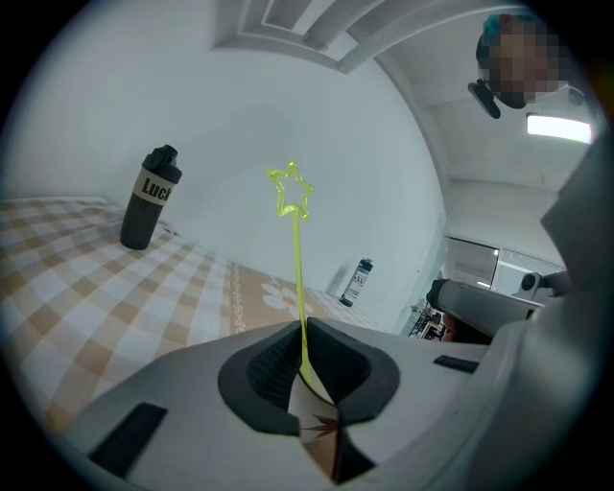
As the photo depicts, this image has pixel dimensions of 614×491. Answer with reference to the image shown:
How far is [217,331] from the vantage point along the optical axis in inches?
6.76

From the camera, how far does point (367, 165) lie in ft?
2.251

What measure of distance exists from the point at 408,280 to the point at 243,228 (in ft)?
5.105

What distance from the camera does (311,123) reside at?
495 millimetres

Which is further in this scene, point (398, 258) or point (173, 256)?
point (398, 258)

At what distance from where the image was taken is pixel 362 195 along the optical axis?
70.8 cm

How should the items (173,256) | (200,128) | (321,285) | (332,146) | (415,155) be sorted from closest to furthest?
(173,256) < (200,128) < (332,146) < (321,285) < (415,155)

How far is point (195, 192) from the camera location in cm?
37.7

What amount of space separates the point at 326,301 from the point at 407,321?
70.53 inches

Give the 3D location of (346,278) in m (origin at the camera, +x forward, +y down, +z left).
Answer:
(0.788, 0.193, -0.223)

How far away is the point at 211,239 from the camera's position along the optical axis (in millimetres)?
434

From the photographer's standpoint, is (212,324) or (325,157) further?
(325,157)

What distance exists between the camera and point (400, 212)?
3.057 feet

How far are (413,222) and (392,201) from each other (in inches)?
16.72

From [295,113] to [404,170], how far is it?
0.857 m

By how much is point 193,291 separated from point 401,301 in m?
1.740

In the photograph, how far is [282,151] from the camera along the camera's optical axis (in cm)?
47.8

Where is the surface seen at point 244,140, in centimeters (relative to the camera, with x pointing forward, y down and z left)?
(40.7, -35.5, 21.5)

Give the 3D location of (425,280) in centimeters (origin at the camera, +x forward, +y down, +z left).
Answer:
(165.1, 50.2, -164.0)

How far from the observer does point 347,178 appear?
0.641 m

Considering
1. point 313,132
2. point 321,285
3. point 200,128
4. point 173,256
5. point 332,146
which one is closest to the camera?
point 173,256

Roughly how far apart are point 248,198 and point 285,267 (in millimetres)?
302

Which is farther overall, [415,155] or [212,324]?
[415,155]
